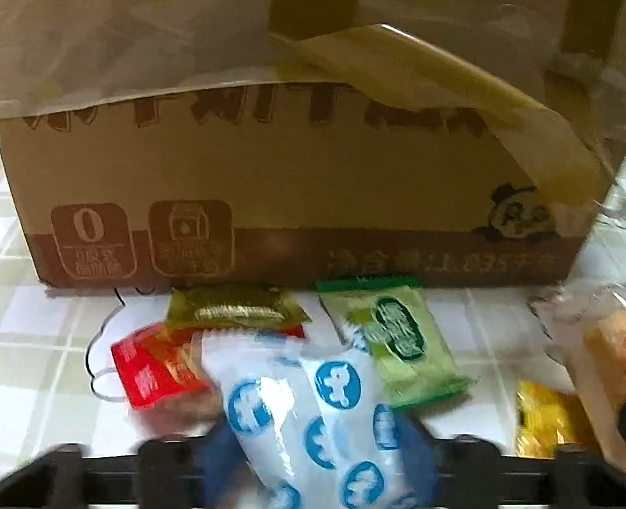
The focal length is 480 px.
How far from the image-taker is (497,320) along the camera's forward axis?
0.745 ft

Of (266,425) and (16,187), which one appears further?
(16,187)

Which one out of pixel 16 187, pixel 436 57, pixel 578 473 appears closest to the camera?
pixel 578 473

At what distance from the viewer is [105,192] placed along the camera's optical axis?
178 mm

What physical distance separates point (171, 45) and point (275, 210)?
0.265 ft

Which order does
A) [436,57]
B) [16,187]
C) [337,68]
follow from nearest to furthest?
[436,57] < [337,68] < [16,187]

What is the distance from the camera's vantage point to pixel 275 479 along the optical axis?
121 millimetres

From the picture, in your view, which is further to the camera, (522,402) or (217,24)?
(522,402)

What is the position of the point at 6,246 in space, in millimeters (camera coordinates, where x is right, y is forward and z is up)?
(-176, 235, 9)

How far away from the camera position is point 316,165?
185 millimetres

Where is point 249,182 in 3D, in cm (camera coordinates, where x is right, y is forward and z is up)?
(-2.5, 18.6, 2.9)

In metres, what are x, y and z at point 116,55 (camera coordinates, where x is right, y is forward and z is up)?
(-0.066, 0.142, 0.069)

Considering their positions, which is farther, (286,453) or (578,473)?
(286,453)

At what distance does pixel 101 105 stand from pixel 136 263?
7.6 centimetres

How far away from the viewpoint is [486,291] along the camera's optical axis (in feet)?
0.796

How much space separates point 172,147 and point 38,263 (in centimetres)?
9.0

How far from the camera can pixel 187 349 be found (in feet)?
0.572

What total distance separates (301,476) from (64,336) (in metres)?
0.133

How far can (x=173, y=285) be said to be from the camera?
0.216m

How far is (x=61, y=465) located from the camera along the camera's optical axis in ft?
0.265

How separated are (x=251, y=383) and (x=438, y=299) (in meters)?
0.131

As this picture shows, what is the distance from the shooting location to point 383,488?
0.412 ft

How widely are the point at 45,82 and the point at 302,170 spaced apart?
0.343 feet
